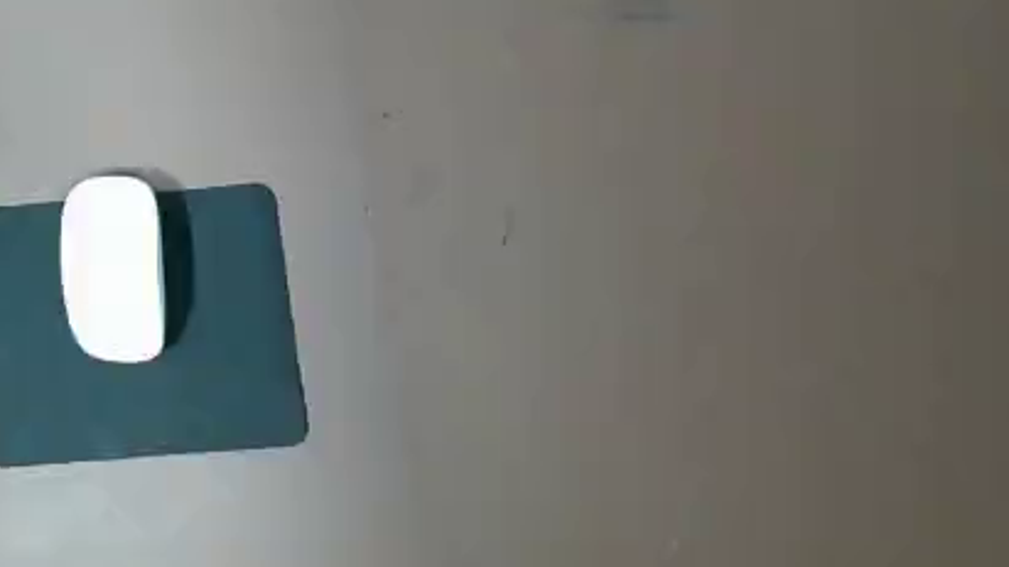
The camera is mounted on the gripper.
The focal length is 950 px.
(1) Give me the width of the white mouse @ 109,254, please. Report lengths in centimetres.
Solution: Around 5.9 centimetres across.
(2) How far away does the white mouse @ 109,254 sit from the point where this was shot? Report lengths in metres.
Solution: 0.556 metres, roughly.
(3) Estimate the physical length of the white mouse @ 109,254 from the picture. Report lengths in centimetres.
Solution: About 11.1 centimetres.
